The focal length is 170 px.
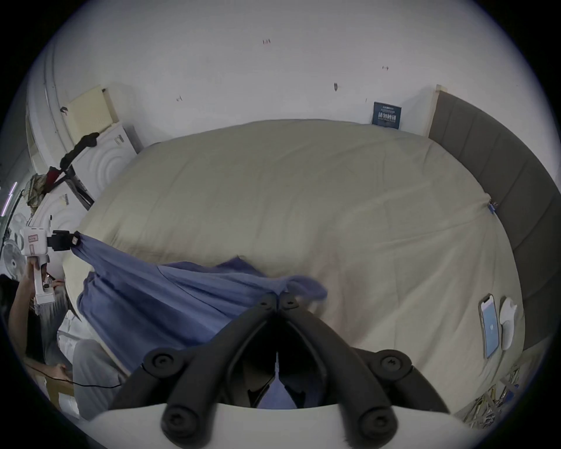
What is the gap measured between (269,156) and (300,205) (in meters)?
0.247

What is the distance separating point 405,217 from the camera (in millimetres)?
300

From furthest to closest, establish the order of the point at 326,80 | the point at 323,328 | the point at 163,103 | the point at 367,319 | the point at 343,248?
the point at 163,103, the point at 326,80, the point at 343,248, the point at 367,319, the point at 323,328

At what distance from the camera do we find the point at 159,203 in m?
0.435

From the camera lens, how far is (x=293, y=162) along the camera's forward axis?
1.526 ft

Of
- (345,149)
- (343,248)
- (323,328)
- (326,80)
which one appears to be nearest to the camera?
(323,328)

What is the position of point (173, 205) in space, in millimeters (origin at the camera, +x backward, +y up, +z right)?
(-417, 57, -311)

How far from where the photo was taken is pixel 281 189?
1.295 feet

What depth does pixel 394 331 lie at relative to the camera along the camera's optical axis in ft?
0.596

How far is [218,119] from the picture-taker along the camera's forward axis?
2.901 feet

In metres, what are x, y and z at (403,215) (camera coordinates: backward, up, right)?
(-0.303, 0.020, 0.273)

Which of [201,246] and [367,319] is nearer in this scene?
[367,319]

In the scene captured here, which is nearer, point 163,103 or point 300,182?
point 300,182

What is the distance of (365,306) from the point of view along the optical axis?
21.7 centimetres

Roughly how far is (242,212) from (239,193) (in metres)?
0.067

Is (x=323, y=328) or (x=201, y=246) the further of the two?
(x=201, y=246)

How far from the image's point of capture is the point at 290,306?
0.087 metres

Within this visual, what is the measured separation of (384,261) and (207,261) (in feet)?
1.083

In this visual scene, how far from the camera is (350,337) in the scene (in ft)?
0.633

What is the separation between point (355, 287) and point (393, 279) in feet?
0.244

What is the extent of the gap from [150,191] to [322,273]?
641 mm

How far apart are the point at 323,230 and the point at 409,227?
193 mm

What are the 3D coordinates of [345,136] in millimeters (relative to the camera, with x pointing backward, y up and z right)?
(-573, 352, 258)
